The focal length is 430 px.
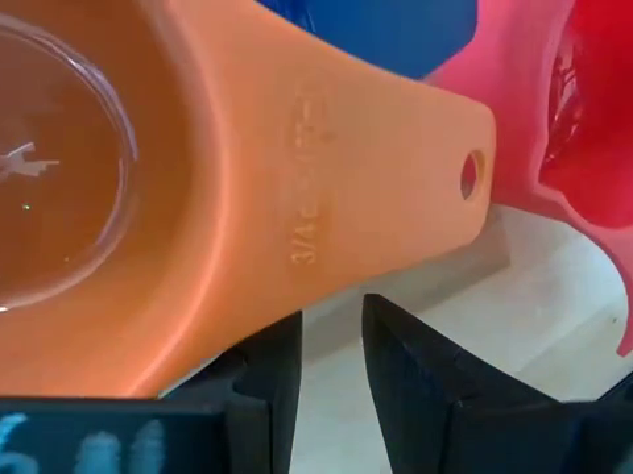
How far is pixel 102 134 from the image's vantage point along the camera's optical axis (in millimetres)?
102

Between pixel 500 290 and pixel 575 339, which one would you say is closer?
pixel 500 290

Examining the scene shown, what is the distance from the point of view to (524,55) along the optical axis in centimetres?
9.4

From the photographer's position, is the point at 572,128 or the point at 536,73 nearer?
the point at 536,73

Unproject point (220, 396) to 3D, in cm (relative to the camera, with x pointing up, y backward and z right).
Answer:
(-2.2, -5.8, -1.3)

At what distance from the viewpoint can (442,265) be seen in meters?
0.15

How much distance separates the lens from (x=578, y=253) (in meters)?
0.18

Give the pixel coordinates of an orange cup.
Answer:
[137, 238]

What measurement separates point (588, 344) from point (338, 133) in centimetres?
19.8

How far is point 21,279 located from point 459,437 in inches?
4.02

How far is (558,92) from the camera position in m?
0.15

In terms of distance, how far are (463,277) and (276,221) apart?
0.379 feet

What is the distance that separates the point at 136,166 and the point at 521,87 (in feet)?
0.30

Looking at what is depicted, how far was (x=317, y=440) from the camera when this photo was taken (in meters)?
0.15

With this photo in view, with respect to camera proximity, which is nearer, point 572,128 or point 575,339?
point 572,128

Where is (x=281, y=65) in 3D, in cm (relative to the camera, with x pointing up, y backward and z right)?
(2.3, -5.6, -0.5)

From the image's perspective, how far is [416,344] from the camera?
7.8cm

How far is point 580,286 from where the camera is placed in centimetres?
19.0
